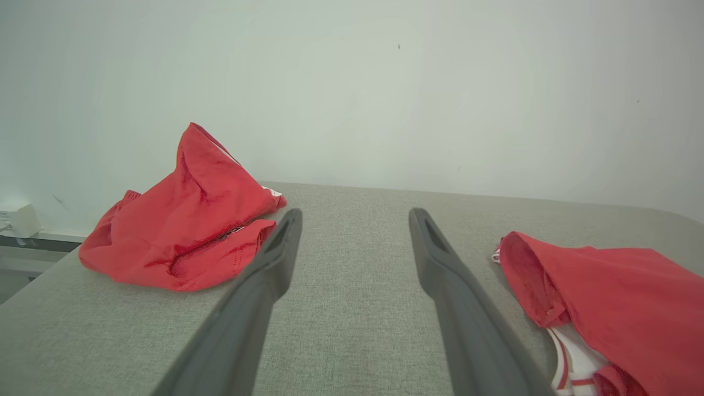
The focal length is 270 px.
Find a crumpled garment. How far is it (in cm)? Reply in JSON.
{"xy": [187, 220], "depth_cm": 27.3}
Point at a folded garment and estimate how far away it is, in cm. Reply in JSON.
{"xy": [610, 297], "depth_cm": 21.9}
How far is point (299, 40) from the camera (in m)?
0.529
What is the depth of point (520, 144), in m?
0.617
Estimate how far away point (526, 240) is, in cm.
25.9
